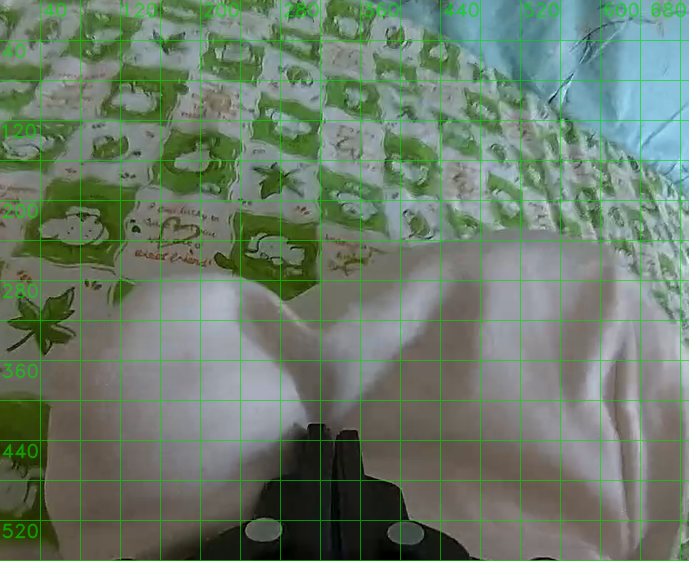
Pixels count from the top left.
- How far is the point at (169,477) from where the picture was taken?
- around 9.4 cm
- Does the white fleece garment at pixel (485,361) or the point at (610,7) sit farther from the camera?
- the point at (610,7)
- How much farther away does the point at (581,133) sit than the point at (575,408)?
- around 26.9 cm
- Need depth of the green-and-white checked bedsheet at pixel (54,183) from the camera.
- around 15.9 cm
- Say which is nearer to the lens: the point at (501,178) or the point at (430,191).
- the point at (430,191)
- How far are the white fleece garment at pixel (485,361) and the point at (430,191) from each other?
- around 14.8 cm
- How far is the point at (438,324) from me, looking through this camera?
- around 14.8 cm
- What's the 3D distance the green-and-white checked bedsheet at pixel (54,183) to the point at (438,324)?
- around 16.0 cm
